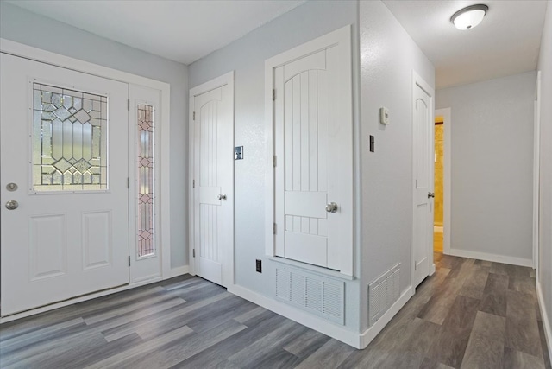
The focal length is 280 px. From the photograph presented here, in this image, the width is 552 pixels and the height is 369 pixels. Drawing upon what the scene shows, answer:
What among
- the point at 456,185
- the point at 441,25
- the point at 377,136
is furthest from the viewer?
the point at 456,185

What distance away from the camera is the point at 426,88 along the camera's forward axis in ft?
10.2

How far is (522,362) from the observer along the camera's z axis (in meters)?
1.72

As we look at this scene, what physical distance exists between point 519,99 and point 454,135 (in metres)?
0.83

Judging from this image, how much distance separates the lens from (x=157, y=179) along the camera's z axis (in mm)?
3129

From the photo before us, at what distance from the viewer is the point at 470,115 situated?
4.04m

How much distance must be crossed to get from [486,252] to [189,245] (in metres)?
4.07

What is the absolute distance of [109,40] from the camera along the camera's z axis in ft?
9.09

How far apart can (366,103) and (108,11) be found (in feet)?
7.32

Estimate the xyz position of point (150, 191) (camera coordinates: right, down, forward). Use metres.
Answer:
(-1.39, 0.08, 3.09)

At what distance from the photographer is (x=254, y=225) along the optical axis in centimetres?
260

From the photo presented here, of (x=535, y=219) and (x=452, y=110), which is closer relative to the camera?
(x=535, y=219)

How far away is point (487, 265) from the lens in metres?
3.67

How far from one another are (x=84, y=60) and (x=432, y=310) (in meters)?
3.87

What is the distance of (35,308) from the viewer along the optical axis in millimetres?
2342

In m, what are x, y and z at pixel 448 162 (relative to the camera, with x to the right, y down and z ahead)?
(2.62, -0.33, 4.23)

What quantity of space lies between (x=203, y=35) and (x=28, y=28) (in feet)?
4.61

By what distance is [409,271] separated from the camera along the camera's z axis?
268 cm

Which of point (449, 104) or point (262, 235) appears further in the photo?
point (449, 104)

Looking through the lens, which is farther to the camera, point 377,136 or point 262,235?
point 262,235

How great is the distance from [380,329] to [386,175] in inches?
45.8

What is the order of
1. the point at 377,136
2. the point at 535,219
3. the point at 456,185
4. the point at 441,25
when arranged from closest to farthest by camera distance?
the point at 377,136
the point at 441,25
the point at 535,219
the point at 456,185

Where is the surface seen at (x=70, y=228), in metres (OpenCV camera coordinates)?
(-1.87, 0.40, 2.53)
